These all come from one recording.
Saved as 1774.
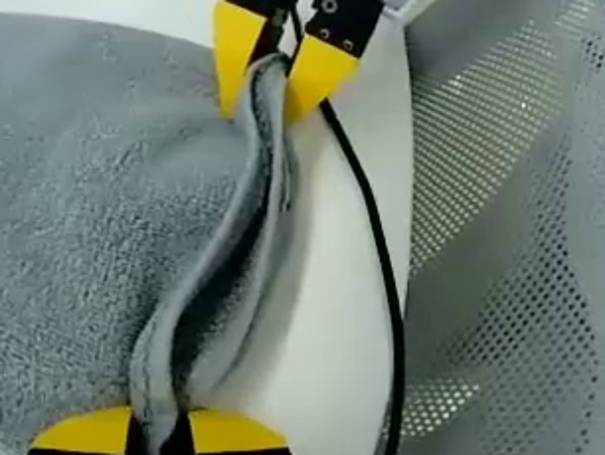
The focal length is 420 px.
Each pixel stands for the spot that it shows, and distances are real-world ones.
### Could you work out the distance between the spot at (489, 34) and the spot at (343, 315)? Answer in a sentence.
In the real scene, the spot at (489, 34) and the spot at (343, 315) are separated by 151 mm, point to point.

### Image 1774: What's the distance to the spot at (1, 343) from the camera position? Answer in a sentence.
The camera is separated from the spot at (1, 343) by 100 mm.

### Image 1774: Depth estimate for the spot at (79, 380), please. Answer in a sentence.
The distance from the camera to the spot at (79, 380) is 104 mm.

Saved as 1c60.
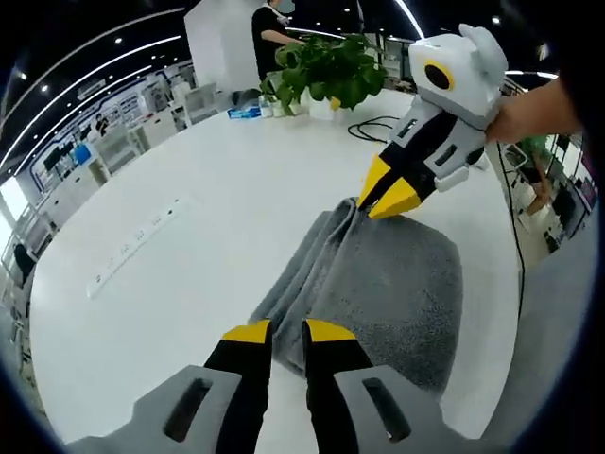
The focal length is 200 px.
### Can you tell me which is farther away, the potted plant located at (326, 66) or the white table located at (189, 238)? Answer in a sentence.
Given the potted plant located at (326, 66) and the white table located at (189, 238), the farther one from the lens is the potted plant.

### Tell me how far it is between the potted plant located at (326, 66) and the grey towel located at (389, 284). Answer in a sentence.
Taking depth into account, the potted plant located at (326, 66) and the grey towel located at (389, 284) are 542 mm apart.

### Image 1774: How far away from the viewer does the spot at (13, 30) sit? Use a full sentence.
The distance from the camera to the spot at (13, 30) comes out to 152 mm.

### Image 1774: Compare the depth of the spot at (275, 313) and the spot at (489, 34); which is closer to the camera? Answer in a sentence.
Of the spot at (275, 313) and the spot at (489, 34), the shallower in depth is the spot at (275, 313).

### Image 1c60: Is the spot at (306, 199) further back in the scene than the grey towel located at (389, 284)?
Yes.

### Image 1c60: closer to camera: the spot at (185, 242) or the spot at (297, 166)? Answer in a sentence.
Between the spot at (185, 242) and the spot at (297, 166), the one more in the foreground is the spot at (185, 242).

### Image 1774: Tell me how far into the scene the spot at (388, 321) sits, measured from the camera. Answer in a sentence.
The distance between the lens and the spot at (388, 321) is 154 mm.

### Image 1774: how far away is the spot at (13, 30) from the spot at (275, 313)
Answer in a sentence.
The vector from the spot at (275, 313) to the spot at (13, 30) has a length of 181 mm.

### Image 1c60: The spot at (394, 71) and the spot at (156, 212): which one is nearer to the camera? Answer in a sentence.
Of the spot at (156, 212) and the spot at (394, 71), the one nearer the lens is the spot at (156, 212).

